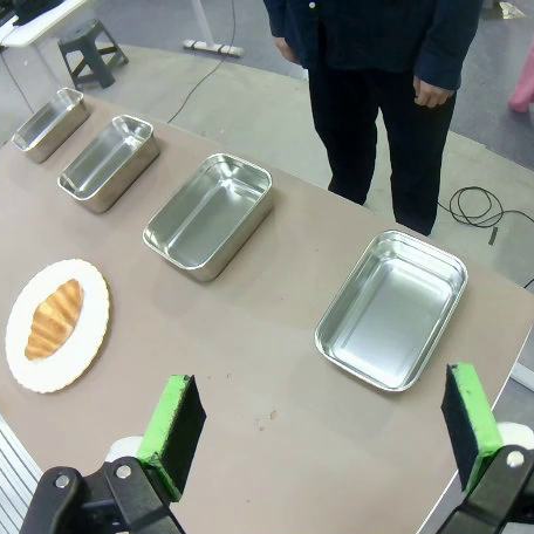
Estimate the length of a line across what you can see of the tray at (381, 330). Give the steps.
Physical span ≈ 13.3 cm
Edges: (344, 285), (441, 334)
Span in pixels = √((441 − 344)² + (334 − 285)²) = 109 px
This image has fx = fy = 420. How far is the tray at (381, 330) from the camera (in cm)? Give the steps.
Distance = focal length × physical span ÷ span in pixels = 420 × 13.3 ÷ 109 = 51.2 cm
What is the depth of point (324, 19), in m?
0.715
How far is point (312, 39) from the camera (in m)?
0.763
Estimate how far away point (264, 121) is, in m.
2.013
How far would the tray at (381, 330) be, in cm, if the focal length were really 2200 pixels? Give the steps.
Distance = focal length × physical span ÷ span in pixels = 2200 × 13.3 ÷ 109 = 268.4 cm
